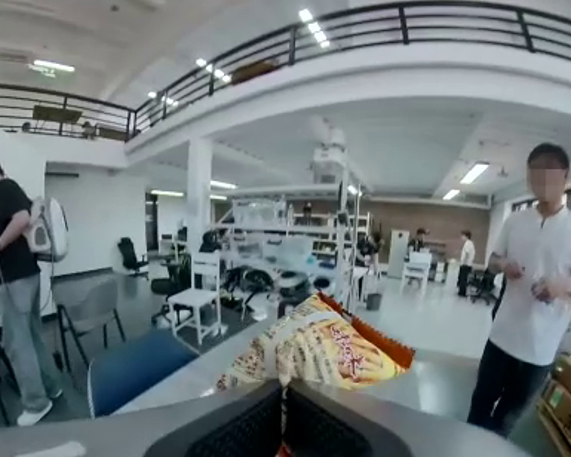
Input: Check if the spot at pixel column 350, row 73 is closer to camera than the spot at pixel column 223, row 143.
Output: yes
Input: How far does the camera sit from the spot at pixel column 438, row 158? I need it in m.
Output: about 3.43 m
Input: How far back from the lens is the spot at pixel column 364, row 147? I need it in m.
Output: about 3.72 m
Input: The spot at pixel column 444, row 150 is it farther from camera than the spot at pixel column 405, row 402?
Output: yes
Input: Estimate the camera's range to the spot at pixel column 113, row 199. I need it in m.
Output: about 4.97 m
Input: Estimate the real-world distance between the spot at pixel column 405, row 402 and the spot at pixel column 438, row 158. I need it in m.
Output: about 4.14 m
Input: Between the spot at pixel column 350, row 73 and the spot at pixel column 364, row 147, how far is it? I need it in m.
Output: about 1.95 m
